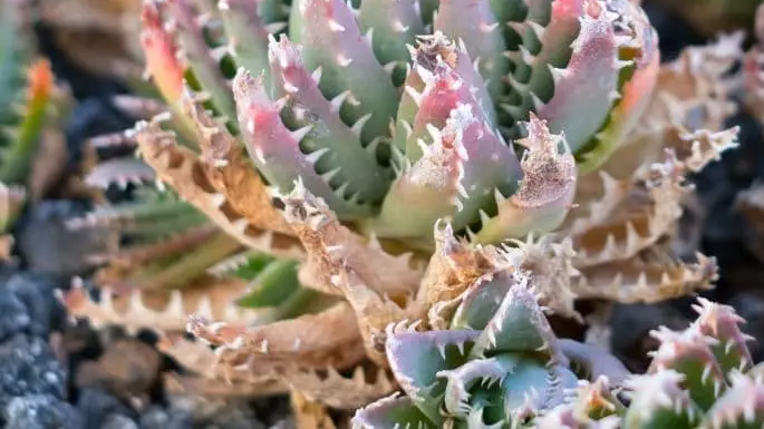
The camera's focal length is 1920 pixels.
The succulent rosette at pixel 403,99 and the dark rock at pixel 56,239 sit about 97mm from each other.
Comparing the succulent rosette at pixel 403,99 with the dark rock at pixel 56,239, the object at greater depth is the dark rock.
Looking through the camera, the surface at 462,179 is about 318mm away.
